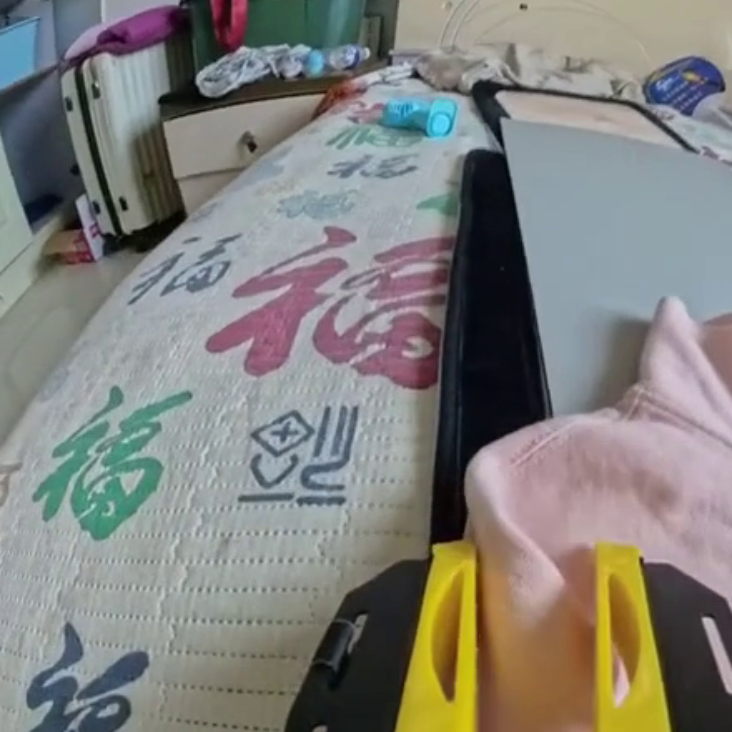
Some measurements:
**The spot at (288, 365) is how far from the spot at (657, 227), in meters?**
0.405 meters

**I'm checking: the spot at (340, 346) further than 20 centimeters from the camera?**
yes

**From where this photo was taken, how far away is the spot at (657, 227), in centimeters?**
44.7 centimeters

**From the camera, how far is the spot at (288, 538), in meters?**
0.209 meters

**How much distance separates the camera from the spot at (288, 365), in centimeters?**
31.2 centimeters

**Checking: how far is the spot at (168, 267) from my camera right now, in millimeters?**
487 millimeters

